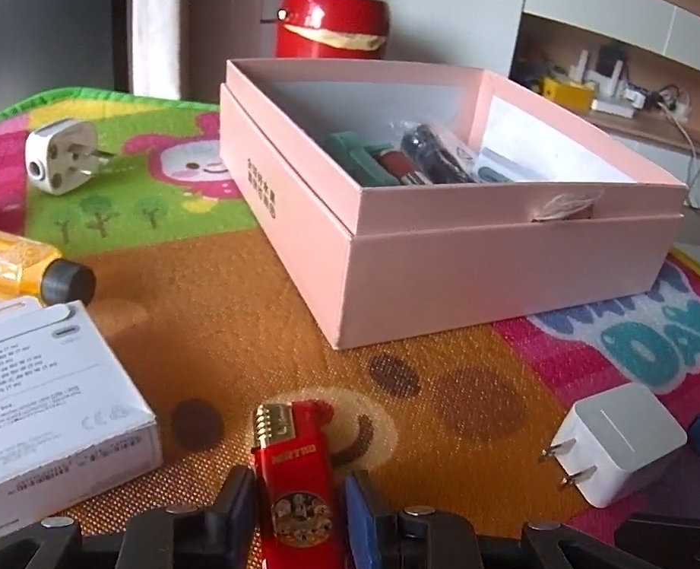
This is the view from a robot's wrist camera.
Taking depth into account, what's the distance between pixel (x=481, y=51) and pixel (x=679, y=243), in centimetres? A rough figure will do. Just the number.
94
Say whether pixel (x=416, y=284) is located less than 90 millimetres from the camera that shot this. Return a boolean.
False
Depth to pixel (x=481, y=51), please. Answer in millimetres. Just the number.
1614
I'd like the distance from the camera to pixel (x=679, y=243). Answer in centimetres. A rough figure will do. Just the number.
177
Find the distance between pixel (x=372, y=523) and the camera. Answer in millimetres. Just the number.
103
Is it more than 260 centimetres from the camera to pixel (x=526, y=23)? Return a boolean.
False
